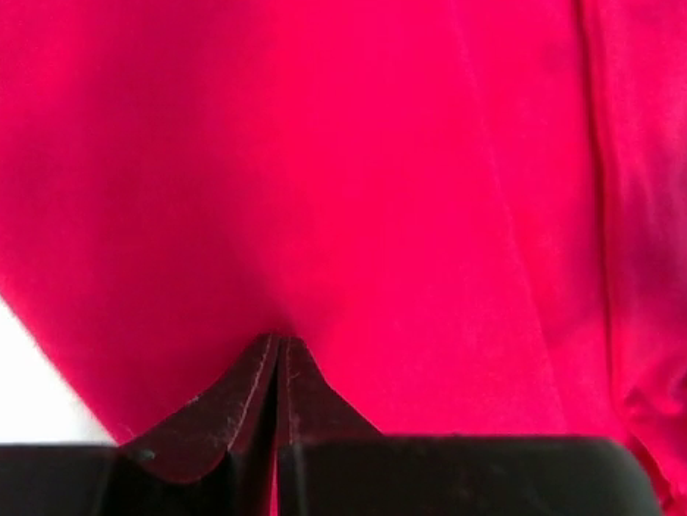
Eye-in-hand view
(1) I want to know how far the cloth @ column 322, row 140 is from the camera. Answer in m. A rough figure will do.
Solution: about 0.13 m
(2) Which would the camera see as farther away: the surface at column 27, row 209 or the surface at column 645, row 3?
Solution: the surface at column 645, row 3
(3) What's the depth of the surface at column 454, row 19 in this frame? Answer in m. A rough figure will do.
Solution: about 0.14 m
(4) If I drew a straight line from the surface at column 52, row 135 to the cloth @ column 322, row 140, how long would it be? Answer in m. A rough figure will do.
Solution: about 0.06 m
